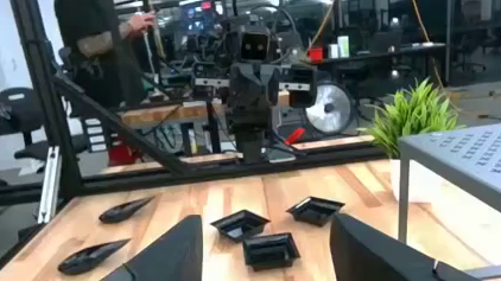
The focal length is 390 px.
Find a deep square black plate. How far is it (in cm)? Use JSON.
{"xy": [239, 225], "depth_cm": 53.5}
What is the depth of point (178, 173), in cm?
76.0
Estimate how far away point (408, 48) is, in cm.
419.3
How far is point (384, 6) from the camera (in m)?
4.09
